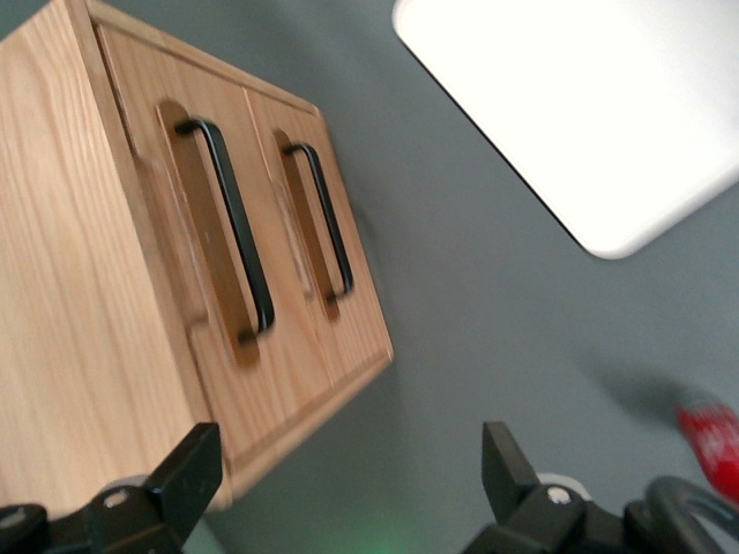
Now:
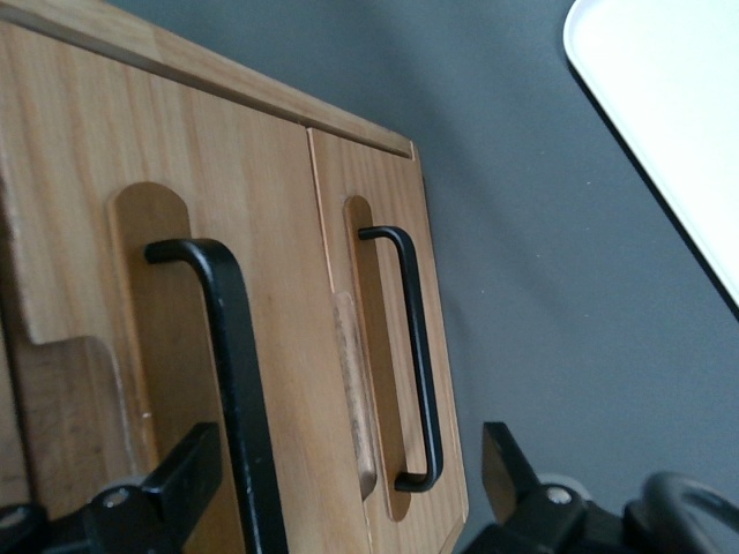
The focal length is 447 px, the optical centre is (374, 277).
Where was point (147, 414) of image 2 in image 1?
[184, 197]
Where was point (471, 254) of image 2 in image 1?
[366, 175]
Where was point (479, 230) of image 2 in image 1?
[369, 158]
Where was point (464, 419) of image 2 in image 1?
[381, 291]
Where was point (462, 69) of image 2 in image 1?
[341, 53]
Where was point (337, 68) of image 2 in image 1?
[259, 64]
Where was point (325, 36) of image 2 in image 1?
[247, 43]
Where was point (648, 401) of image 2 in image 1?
[486, 245]
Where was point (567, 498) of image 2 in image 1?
on the gripper
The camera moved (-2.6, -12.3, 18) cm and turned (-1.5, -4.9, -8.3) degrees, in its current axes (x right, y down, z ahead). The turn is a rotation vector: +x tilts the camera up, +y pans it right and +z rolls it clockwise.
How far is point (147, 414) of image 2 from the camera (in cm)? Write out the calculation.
Match in image 1: (184, 197)
Lens distortion: small
With the camera's turn undone = (184, 197) rotated by (1.5, 4.9, 8.3) degrees = (240, 164)
Parallax in y = 164 - 414 = -250 px
Pixels from centre = 164 - 277 = -113 px
Depth = (focal length * move down - pixels from centre * move ahead) / parallax = (447 * (-12.3) - (-113) * 18) / (-250) = (-5498.1 - (-2034)) / (-250) = -3464.1 / (-250) = 13.9 cm
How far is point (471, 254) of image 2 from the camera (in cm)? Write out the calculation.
Match in image 1: (366, 175)
Lens distortion: small
With the camera's turn undone = (366, 175) rotated by (1.5, 4.9, 8.3) degrees = (420, 165)
Parallax in y = 165 - 254 = -89 px
Pixels from centre = 165 - 277 = -112 px
Depth = (focal length * move down - pixels from centre * move ahead) / parallax = (447 * (-12.3) - (-112) * 18) / (-89) = (-5498.1 - (-2016)) / (-89) = -3482.1 / (-89) = 39.1 cm
